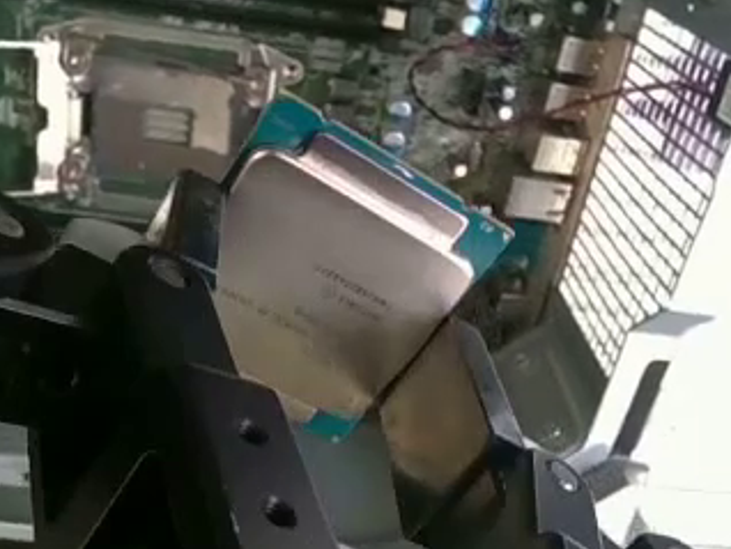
Q1. If I'm looking through this camera, how far away is point (610, 5) in centimeters? Round it. Number only.
A1. 34

Q2. In the actual world, point (58, 49) is how far from point (224, 446) in centimeters? Round it. Number only.
A2. 30

Q3. Depth of point (626, 63) from the viewer in centimeters? Round it. Number only.
A3. 33

Q4. Tell which is farther away: point (224, 446) or point (56, 3).
A4. point (56, 3)

Q5. How far into the scene is point (168, 302), counting from the camera in centimeters? Round it. Number only.
A5. 10

